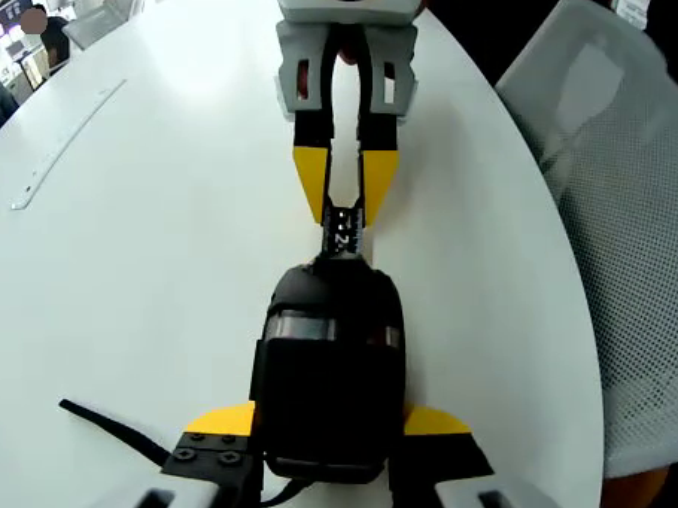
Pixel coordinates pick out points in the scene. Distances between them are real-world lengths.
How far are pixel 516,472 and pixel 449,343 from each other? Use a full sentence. The distance of pixel 516,472 from pixel 449,343 is about 0.091 m.
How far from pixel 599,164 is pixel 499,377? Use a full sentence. Measured in 3D, the distance from pixel 499,377 to pixel 599,164 is 0.236 m.
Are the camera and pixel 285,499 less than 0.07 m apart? no
